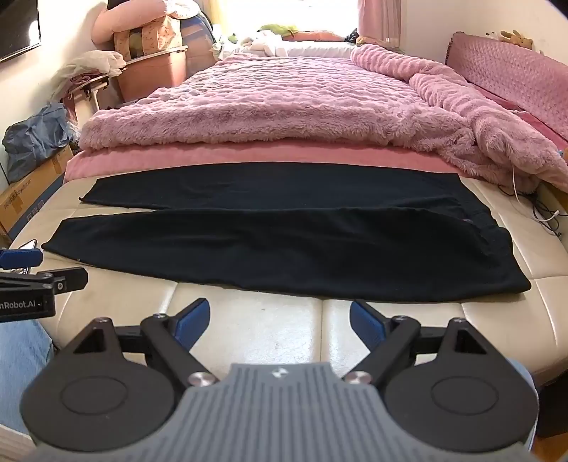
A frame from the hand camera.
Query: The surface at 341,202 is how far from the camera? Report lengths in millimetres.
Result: 452 mm
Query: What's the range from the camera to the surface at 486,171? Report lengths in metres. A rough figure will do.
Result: 0.51 m
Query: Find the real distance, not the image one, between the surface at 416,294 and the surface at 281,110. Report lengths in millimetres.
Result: 523 mm
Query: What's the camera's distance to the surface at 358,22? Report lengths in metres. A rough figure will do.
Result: 1.68 m
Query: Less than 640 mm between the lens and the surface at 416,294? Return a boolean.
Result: true
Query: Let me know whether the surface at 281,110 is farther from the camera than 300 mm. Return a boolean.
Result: true
